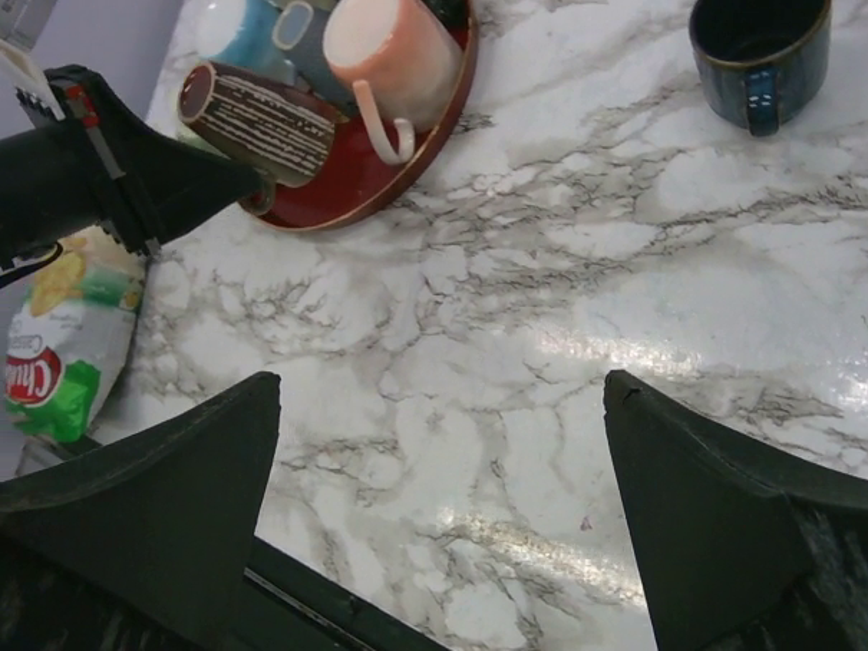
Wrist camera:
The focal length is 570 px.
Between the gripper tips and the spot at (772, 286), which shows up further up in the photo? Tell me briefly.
The spot at (772, 286) is further up in the photo.
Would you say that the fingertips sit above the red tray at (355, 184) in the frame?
No.
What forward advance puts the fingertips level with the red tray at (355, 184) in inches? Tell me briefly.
Something like 13.1 inches.
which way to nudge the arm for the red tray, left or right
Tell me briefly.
Looks like left.
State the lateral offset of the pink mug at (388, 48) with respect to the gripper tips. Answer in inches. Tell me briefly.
About 1.8 inches left.
